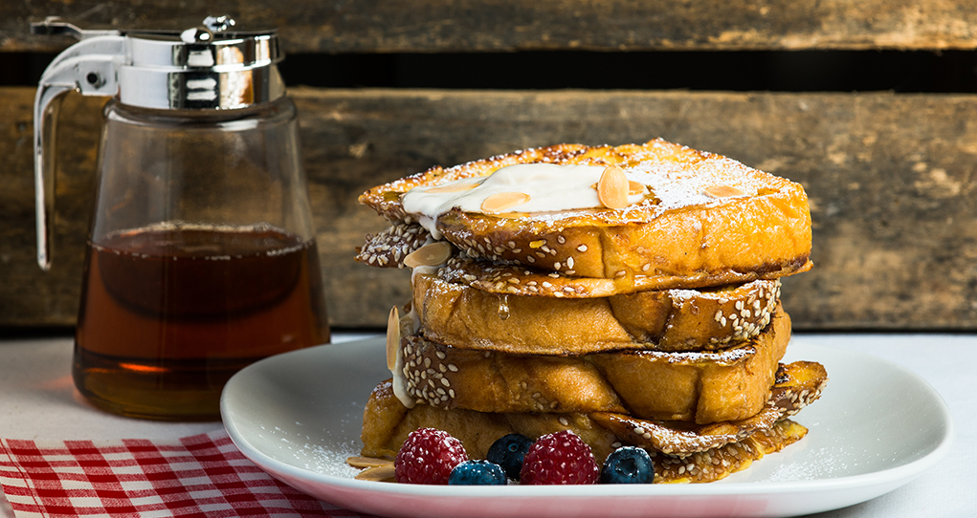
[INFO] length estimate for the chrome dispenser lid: 8.4 cm
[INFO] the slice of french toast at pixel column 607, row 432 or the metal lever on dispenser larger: the slice of french toast
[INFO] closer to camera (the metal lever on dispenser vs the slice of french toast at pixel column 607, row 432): the slice of french toast
